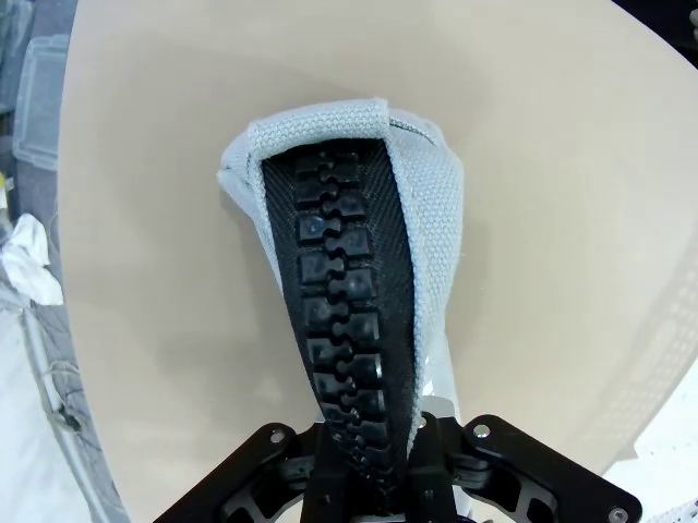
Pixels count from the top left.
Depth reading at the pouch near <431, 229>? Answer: 8.3 cm
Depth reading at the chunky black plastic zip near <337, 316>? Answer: 7.3 cm
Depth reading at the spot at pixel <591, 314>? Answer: 19.4 cm
